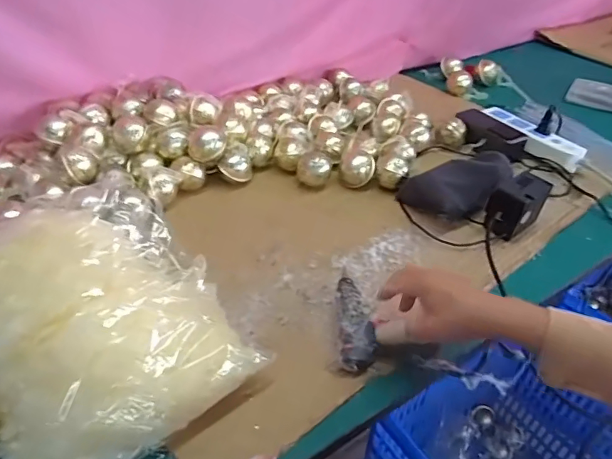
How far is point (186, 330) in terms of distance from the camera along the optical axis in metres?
0.45

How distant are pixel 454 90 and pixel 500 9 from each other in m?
0.66

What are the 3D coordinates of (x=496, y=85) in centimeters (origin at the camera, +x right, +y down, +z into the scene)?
(49.8, -37.5, 122.1)

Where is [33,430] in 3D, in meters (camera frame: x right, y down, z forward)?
(-0.234, 0.173, 0.398)

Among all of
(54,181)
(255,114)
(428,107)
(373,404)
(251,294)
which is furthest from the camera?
(428,107)

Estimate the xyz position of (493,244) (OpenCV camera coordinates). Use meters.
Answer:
(0.278, 0.022, 0.693)

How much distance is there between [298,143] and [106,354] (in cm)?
48.9

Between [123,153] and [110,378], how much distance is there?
17.13 inches

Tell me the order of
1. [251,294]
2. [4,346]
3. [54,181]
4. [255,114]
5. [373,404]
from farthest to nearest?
1. [255,114]
2. [54,181]
3. [251,294]
4. [373,404]
5. [4,346]

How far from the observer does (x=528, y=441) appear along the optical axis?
4.274 feet

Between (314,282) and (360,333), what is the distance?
11.2 centimetres

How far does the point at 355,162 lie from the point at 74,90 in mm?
488

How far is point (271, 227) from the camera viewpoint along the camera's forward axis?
0.75 m

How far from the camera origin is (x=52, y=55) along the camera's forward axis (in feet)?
2.39

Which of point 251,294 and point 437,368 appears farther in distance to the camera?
point 251,294

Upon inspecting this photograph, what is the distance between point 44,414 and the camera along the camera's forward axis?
1.303 ft

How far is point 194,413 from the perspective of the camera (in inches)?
16.71

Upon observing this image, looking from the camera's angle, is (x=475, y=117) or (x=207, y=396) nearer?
(x=207, y=396)

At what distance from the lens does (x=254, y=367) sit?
0.45m

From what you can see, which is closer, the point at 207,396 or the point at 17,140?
the point at 207,396

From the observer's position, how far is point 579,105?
3.963 ft

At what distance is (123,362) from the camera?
405 mm

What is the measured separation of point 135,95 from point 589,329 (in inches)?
29.93
